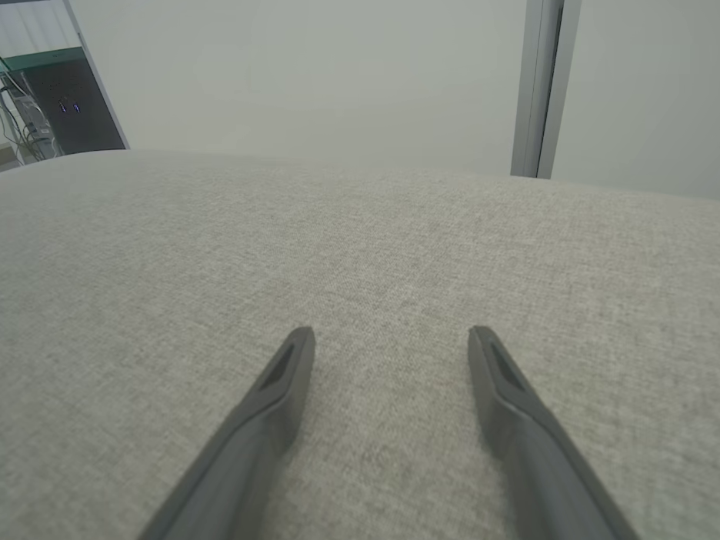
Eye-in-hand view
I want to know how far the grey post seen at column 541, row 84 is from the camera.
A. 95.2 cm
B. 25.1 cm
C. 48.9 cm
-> C
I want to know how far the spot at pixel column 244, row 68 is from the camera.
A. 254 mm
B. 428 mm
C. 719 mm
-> C
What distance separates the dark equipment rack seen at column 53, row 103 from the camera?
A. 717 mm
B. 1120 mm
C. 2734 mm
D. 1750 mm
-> D
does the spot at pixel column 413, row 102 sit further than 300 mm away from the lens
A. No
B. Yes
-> B
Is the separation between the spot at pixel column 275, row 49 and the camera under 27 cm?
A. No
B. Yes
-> A
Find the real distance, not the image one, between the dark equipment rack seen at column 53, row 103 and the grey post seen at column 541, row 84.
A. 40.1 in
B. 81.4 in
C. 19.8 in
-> B
